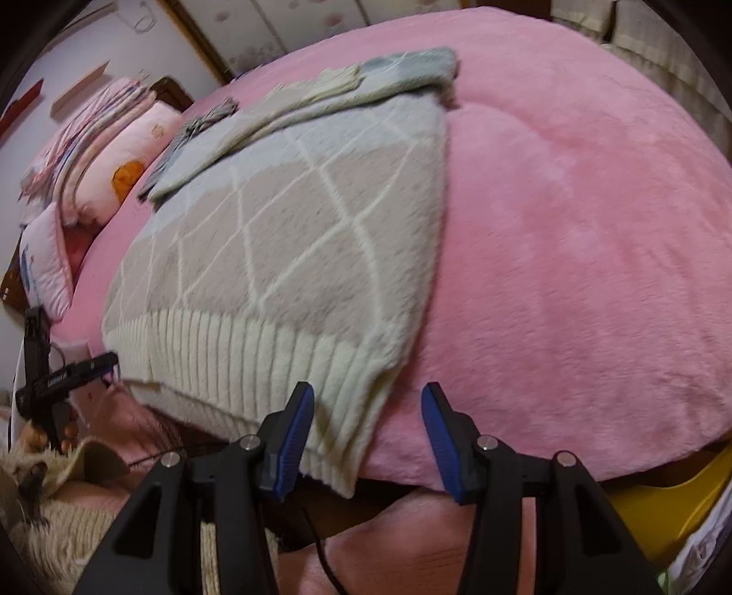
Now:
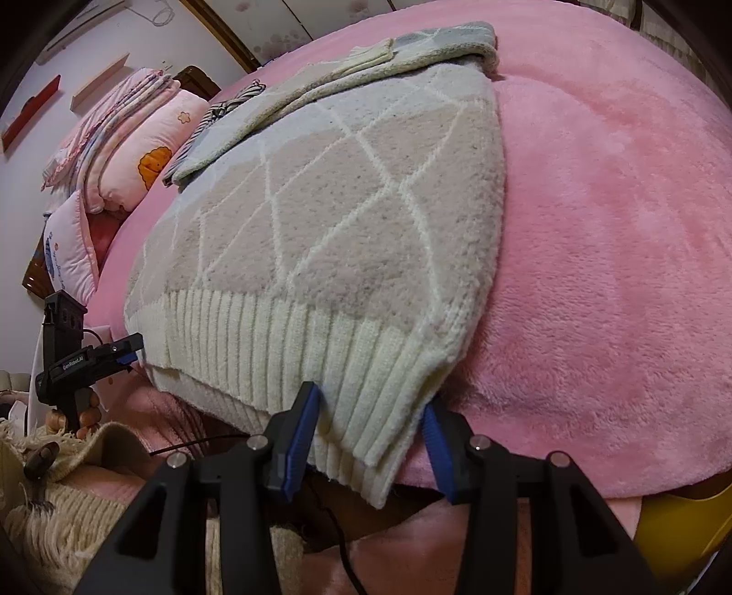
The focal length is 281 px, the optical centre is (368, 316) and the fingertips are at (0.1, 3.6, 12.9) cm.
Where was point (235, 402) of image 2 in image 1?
[214, 411]
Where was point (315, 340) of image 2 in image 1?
[282, 354]
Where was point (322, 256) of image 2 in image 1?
[288, 282]
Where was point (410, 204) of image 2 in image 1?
[361, 237]
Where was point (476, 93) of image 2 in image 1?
[427, 128]
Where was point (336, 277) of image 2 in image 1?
[299, 300]
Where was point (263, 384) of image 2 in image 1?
[239, 393]
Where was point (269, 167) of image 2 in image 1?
[241, 196]
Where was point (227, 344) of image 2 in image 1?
[207, 358]
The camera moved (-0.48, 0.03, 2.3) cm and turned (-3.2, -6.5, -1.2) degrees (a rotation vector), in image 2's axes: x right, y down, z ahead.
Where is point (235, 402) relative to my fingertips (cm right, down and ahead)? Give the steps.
In image 1: (214, 411)
Lens distortion: too large to triangulate
Estimated depth ≈ 15.5 cm
Right of the camera ≈ -8.3 cm
Down from the camera ≈ 5.3 cm
From the fingertips = (right, down, depth) − fingertips = (-8.3, 5.3, 15.5) − (0.1, 3.6, 12.9) = (-8.4, 1.7, 2.6) cm
Would closing now pinch that exact spot? no
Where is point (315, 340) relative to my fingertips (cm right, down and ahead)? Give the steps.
In image 1: (282, 354)
Lens distortion: small
Without the rotation = (282, 354) rotated by (3.2, 6.5, 1.2) degrees = (316, 336)
Shift in y = 336 − 340 = -4 px, too small to triangulate
Estimated depth ≈ 11.6 cm
Right of the camera = (x − centre x) × depth / focal length = (315 − 368) × 11.6 / 281 = -2.2 cm
Down from the camera = (y − centre y) × depth / focal length = (340 − 316) × 11.6 / 281 = 1.0 cm
From the fingertips = (right, down, depth) − fingertips = (-2.2, 1.0, 11.6) − (0.1, 3.6, 12.9) = (-2.3, -2.6, -1.3) cm
Would closing now pinch that exact spot? no
